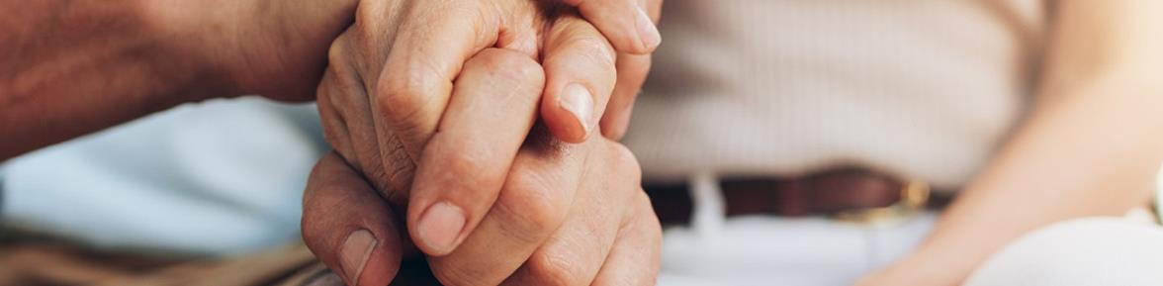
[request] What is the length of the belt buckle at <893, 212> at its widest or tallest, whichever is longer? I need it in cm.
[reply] 5.5
